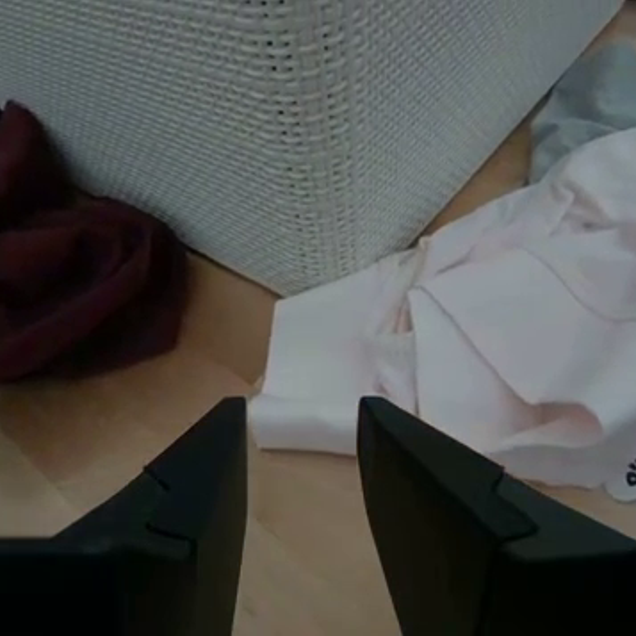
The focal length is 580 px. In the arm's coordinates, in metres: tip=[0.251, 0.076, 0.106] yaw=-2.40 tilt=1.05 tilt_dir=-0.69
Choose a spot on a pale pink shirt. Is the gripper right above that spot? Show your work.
Pale pink shirt: at (563, 316)
Going straight down, the gripper lands at: (354, 580)
Error right in the picture ≈ 0.088 m
Error up in the picture ≈ 0.080 m
Picture right, in the arm's axes = (cos(yaw), sin(yaw)) = (cos(-2.40), sin(-2.40)) = (-0.737, -0.675)
Picture up, in the arm's axes = (-sin(yaw), cos(yaw)) = (0.675, -0.737)
Move = error right * picture right + error up * picture up = 0.088 * (-0.737, -0.675) + 0.080 * (0.675, -0.737) = (-0.011, -0.118) m
Target = tip + move = (0.251, 0.076) + (-0.011, -0.118) = (0.240, -0.042) m
Distance to move = sqrt((-0.011)^2 + (-0.118)^2) = 0.119 m
Lined up (within 0.02 m)? 0.119 >= 0.02, so no
